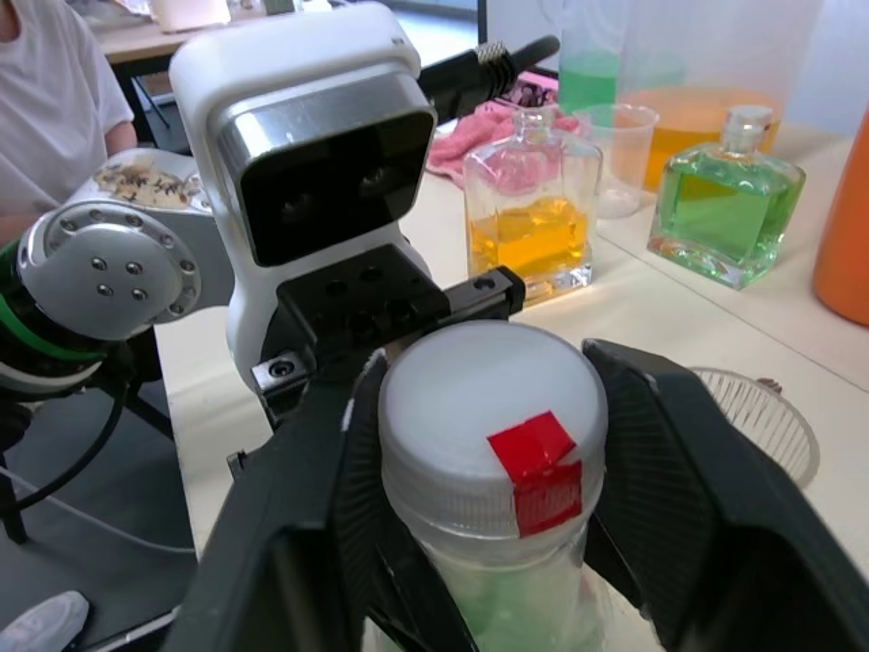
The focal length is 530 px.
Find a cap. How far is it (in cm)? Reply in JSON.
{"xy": [490, 416], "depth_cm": 8.0}
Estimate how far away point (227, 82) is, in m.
0.093
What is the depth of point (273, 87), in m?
0.095
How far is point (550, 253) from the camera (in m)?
0.402
